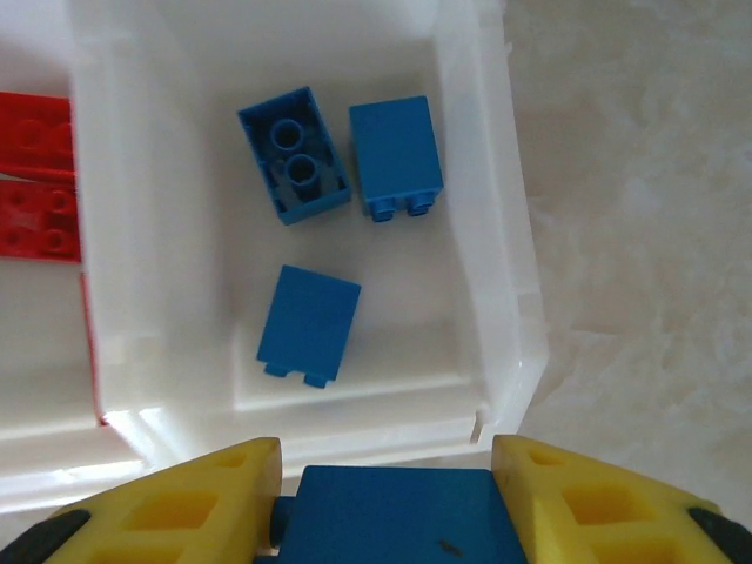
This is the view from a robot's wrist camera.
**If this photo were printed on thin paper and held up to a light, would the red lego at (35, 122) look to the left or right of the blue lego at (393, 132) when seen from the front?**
Left.

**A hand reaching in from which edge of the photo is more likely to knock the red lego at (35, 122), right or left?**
Left.

